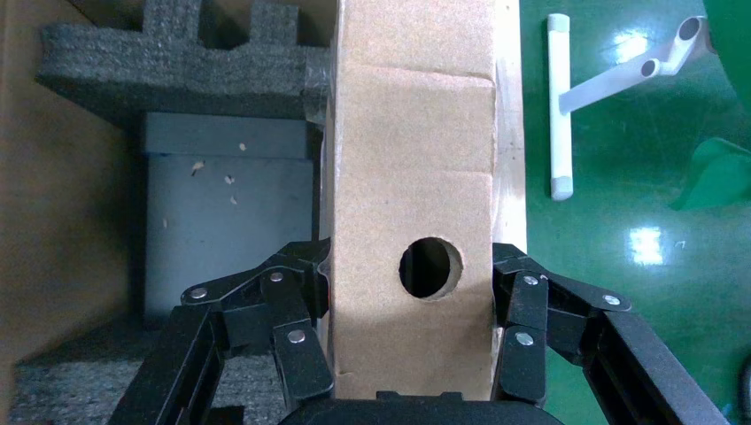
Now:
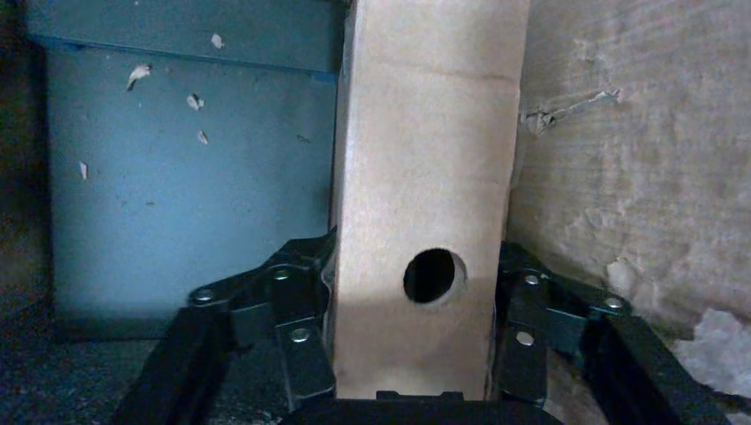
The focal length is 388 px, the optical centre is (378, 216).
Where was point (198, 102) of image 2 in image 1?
[231, 179]
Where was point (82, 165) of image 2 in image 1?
[164, 220]
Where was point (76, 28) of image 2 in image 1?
[167, 146]
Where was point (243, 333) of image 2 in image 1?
on the gripper
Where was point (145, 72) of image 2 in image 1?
[201, 165]
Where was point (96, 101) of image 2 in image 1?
[174, 183]
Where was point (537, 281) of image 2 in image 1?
on the gripper
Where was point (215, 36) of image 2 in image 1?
[241, 144]
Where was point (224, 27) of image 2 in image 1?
[246, 139]
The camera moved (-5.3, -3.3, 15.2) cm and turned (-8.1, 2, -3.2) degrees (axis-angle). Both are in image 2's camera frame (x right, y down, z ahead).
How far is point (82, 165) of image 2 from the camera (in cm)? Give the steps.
In image 1: (164, 220)
Lens distortion: small
Corrected for the turn = (164, 220) rotated by (8.1, -2, 3.2) degrees = (145, 152)
Shift in x = 145 - 82 = 63 px
Pixels from centre = 145 - 378 = -233 px
Depth = (focal length × move right - pixels from centre × move ahead) / shift = (388 × (-5.3) - (-233) × 15.2) / 63 = (-2056.4 - (-3541.6)) / 63 = 1485.2 / 63 = 23.6 cm
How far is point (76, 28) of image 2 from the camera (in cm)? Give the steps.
In image 1: (167, 146)
Lens distortion: small
Corrected for the turn = (167, 146) rotated by (8.1, -2, 3.2) degrees = (146, 72)
Shift in x = 146 - 76 = 70 px
Pixels from centre = 146 - 378 = -232 px
Depth = (focal length × move right - pixels from centre × move ahead) / shift = (388 × (-5.3) - (-232) × 15.2) / 70 = (-2056.4 - (-3526.4)) / 70 = 1470 / 70 = 21.0 cm
